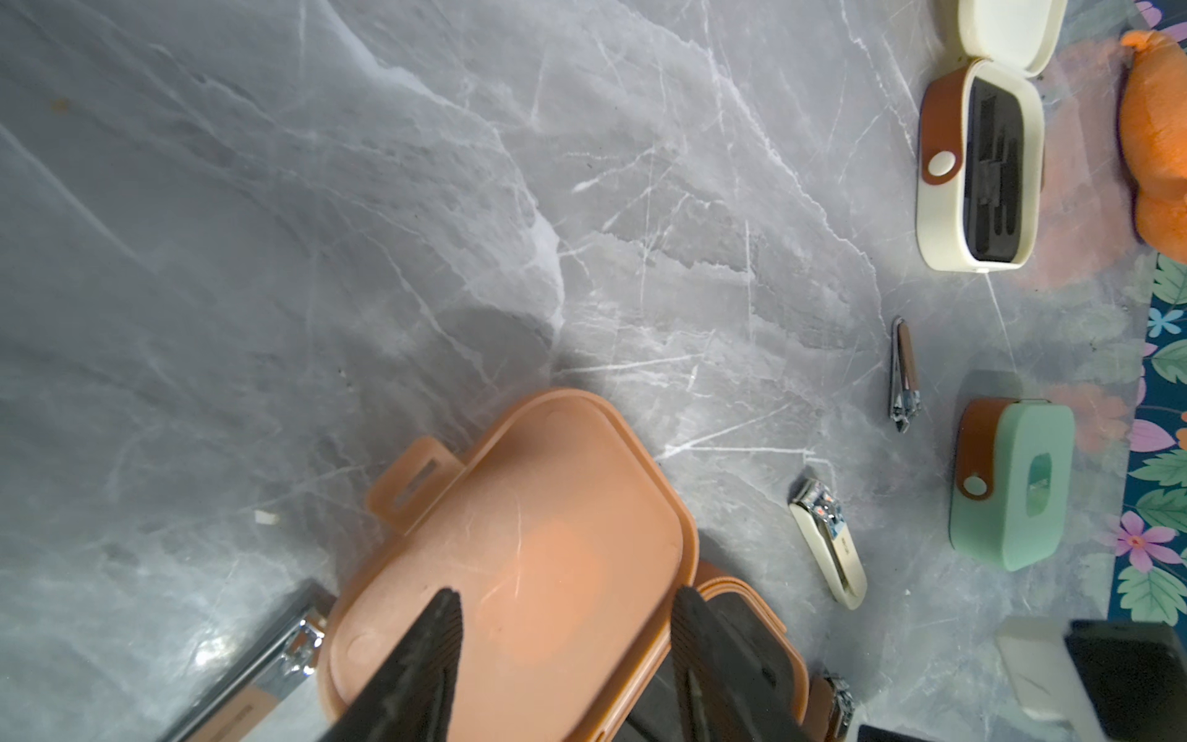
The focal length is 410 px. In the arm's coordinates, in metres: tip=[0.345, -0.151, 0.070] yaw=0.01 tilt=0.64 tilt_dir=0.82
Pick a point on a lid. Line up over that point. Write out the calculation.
Lid: at (514, 552)
Where the gripper would land: (516, 541)
Gap right in the image ~ -0.001 m
Gap up in the image ~ -0.003 m
Image right, in the arm's axes = (cos(yaw), sin(yaw)) = (cos(0.01), sin(0.01)) = (1.000, 0.010)
Image up, in the arm's axes = (-sin(yaw), cos(yaw)) = (-0.010, 1.000)
Move = gap right * image right + gap up * image up = -0.001 * (1.000, 0.010) + (-0.003) * (-0.010, 1.000) = (-0.001, -0.003) m
New position = tip + move = (0.345, -0.151) + (-0.001, -0.003) = (0.344, -0.154) m
Distance to move = sqrt((-0.001)**2 + (-0.003)**2) = 0.003 m
Lined up before moving (within 0.02 m)? 0.003 < 0.02, so yes
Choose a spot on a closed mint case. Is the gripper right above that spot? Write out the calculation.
Closed mint case: at (1021, 475)
Where the gripper would land: (516, 541)
Gap right in the image ~ 0.347 m
Gap up in the image ~ -0.018 m, ignoring height (the point only appears above the landing spot because of the viewpoint)
Image right, in the arm's axes = (cos(yaw), sin(yaw)) = (cos(0.01), sin(0.01)) = (1.000, 0.010)
Image up, in the arm's axes = (-sin(yaw), cos(yaw)) = (-0.010, 1.000)
Move = gap right * image right + gap up * image up = 0.347 * (1.000, 0.010) + (-0.018) * (-0.010, 1.000) = (0.347, -0.015) m
New position = tip + move = (0.345, -0.151) + (0.347, -0.015) = (0.692, -0.166) m
Distance to move = sqrt(0.347**2 + (-0.015)**2) = 0.347 m
Lined up (within 0.02 m)? 0.347 >= 0.02, so no
